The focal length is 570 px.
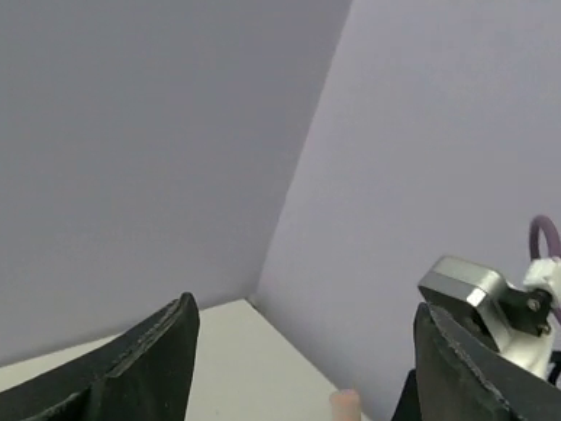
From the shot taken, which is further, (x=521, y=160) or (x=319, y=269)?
(x=319, y=269)

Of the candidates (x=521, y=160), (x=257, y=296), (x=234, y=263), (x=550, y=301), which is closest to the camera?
(x=550, y=301)

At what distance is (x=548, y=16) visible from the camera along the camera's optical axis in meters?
0.680

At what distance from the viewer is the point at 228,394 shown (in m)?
0.864

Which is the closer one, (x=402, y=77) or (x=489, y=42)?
(x=489, y=42)

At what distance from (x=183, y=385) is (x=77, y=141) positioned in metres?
0.621

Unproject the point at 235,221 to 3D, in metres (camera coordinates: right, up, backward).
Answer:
(-0.074, -0.020, -0.975)

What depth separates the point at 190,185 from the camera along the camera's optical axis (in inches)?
33.95

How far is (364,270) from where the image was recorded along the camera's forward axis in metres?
0.927

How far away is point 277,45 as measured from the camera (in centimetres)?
83.4

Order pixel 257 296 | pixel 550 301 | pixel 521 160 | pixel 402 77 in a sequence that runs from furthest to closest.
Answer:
pixel 257 296
pixel 402 77
pixel 521 160
pixel 550 301

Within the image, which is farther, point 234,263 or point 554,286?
point 234,263

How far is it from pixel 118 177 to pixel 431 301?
22.53 inches

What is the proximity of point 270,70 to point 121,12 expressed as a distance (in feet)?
0.821

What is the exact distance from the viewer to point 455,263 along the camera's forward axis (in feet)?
0.929

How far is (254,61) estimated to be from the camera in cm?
82.3

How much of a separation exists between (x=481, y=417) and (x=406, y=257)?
2.632 feet

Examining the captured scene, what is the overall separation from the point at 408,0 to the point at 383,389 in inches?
24.00

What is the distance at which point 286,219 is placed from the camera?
1045 mm

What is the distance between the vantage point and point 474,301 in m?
0.258

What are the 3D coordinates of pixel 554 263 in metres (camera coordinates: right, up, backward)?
(0.134, -0.026, -0.266)

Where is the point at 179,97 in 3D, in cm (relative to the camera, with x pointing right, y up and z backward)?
(-13.1, 14.6, -76.9)

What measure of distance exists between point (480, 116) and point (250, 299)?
0.576 m
